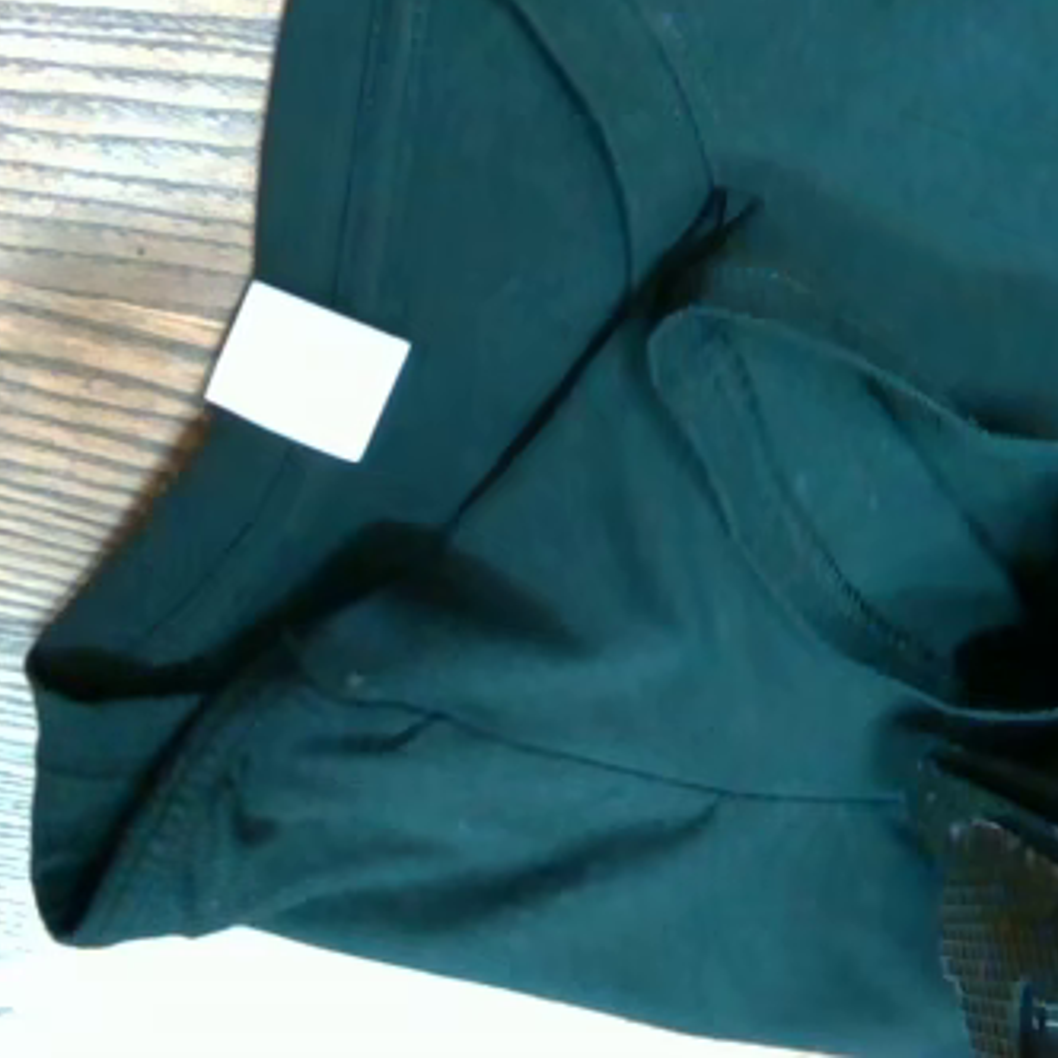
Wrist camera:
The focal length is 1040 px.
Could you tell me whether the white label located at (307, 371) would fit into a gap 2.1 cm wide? No
